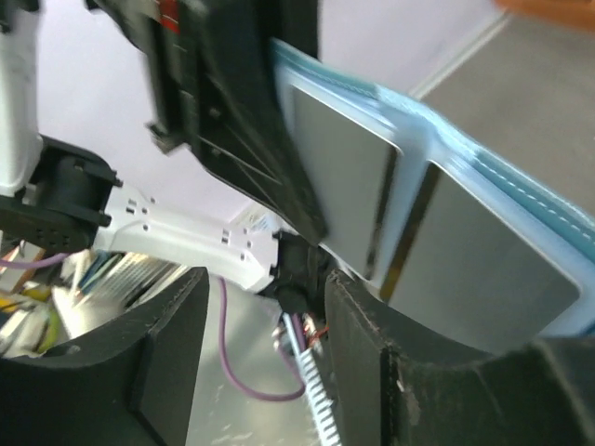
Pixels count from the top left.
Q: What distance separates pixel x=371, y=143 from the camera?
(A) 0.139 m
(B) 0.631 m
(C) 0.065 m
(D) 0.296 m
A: (A)
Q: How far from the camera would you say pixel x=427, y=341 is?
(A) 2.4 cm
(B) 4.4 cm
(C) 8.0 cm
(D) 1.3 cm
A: (C)
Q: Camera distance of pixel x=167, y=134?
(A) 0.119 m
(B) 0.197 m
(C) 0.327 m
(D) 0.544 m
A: (B)
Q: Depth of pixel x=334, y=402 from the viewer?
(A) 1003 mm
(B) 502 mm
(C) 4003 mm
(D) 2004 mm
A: (B)
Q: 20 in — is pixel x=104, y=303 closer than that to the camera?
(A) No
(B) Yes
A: (A)
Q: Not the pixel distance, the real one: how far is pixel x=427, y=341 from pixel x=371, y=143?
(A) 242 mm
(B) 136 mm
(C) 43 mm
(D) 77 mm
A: (D)
